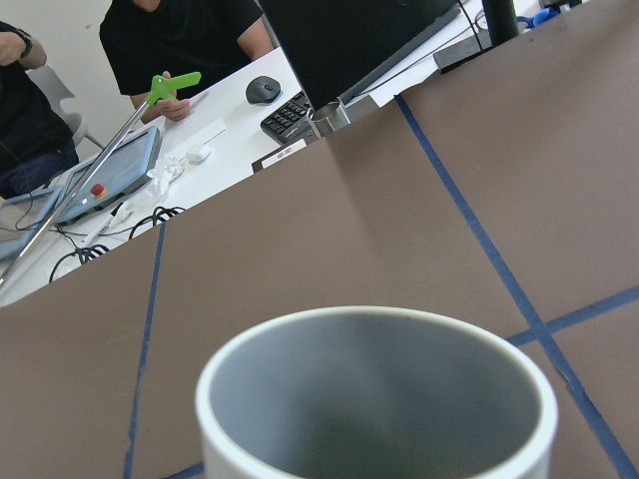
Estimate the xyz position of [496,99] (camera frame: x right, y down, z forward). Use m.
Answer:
(0.209, -0.165, 0.548)

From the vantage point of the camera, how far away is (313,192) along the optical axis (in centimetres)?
59.7

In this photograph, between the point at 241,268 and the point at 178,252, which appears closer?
the point at 241,268

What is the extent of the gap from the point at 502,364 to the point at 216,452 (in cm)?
7.9

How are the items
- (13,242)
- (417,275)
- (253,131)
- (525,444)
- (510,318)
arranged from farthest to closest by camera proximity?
1. (13,242)
2. (253,131)
3. (417,275)
4. (510,318)
5. (525,444)

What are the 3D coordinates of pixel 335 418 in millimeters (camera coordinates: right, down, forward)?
(5, 59, 151)

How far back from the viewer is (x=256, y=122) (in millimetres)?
1026

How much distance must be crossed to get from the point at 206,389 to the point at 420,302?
0.323 meters

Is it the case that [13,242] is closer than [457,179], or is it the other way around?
[457,179]

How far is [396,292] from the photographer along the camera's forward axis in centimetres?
43.7

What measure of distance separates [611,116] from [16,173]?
1.715 metres

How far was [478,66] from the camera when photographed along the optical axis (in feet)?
1.988

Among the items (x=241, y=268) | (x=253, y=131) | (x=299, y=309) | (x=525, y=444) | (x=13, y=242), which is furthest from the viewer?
(x=13, y=242)

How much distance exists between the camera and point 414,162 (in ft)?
1.789

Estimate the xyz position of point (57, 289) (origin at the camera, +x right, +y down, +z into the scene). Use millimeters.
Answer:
(-422, 84, 740)

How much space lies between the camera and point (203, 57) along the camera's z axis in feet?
4.514

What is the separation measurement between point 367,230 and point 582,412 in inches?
10.51

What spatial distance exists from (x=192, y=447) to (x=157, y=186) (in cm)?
68.6

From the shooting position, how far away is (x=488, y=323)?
37.6 centimetres

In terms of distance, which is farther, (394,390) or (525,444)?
(394,390)

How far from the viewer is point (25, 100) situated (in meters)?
1.557

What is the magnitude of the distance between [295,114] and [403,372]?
83.8 cm

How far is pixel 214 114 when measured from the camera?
1.155 m
